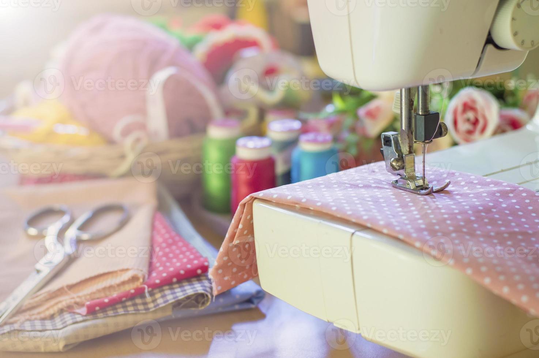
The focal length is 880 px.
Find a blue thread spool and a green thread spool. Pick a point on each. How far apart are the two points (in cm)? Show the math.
Blue thread spool: pixel (283, 146), depth ≈ 58.5 cm
Green thread spool: pixel (218, 163), depth ≈ 58.1 cm
Difference in the image plane ≈ 4.5 cm
Depth difference = 58.5 - 58.1 = 0.4 cm
Straight-line distance = √(difference in the image plane² + depth difference²) = √(4.5² + 0.4²) = 4.5 cm
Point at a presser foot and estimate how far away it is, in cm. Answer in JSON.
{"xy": [418, 186], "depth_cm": 41.9}
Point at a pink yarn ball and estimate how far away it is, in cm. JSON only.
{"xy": [128, 75], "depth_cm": 58.9}
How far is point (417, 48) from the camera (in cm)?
39.7
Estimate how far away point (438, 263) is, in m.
0.37
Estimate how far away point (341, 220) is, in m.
0.40
